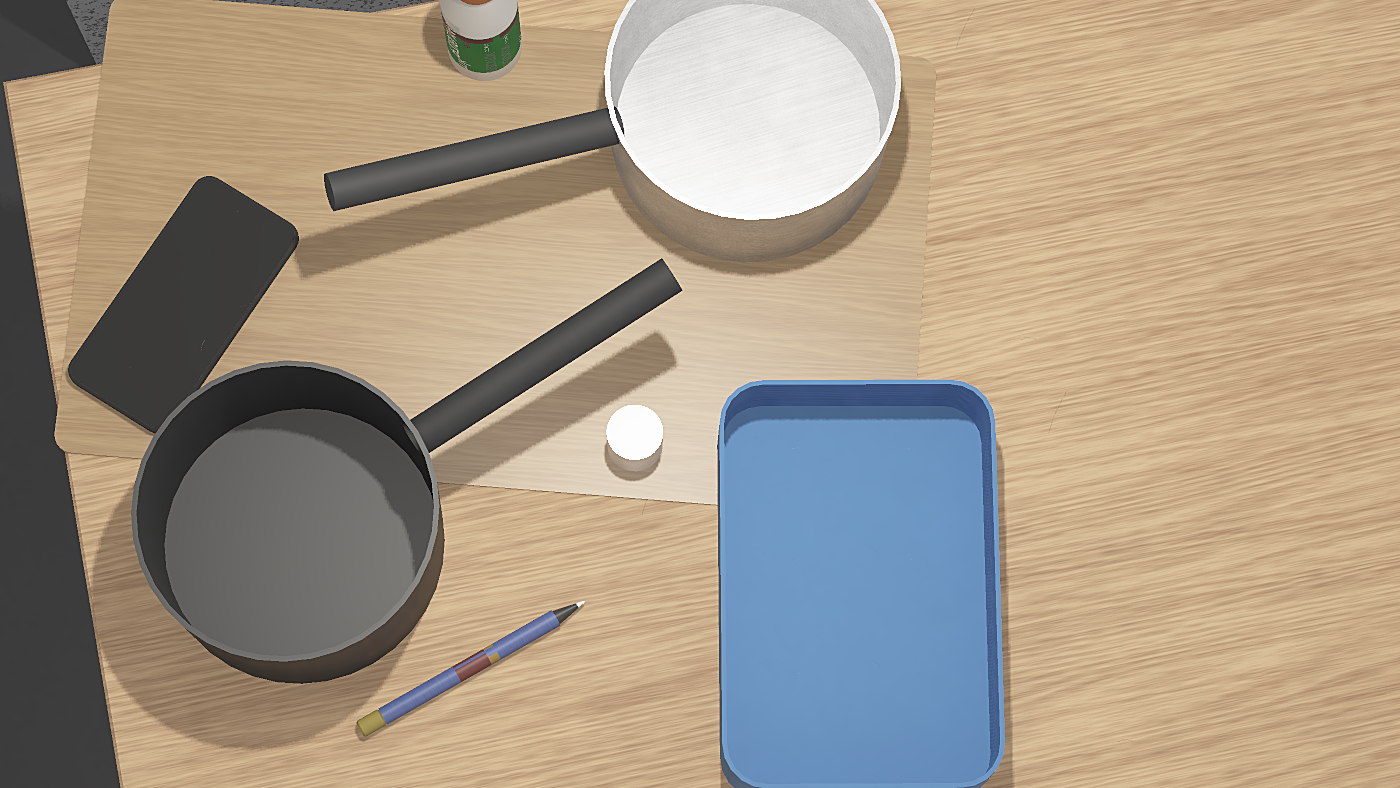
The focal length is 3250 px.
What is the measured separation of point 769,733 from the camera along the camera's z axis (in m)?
1.86

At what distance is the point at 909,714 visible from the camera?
6.122 ft

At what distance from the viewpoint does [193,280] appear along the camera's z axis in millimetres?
1915

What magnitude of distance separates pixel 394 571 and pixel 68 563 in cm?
78.8

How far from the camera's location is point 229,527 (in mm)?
1884

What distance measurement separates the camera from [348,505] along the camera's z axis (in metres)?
1.89

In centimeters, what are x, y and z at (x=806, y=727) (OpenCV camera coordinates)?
(6.1, 19.1, 186.3)

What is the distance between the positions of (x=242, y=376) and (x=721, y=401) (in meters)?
0.28

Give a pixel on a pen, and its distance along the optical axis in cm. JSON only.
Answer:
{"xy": [465, 669], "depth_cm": 186.2}

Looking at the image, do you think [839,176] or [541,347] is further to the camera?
[839,176]

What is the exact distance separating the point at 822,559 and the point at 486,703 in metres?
0.21

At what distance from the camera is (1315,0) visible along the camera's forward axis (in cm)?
198.1

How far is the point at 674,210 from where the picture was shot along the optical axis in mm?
1868

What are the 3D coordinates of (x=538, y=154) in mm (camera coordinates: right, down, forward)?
(-92, -136, 1843)

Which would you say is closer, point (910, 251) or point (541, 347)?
point (541, 347)

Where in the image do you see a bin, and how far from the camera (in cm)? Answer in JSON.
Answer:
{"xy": [859, 585], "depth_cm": 188.4}

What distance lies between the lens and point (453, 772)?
6.095 feet

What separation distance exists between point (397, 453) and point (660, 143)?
24.5 centimetres
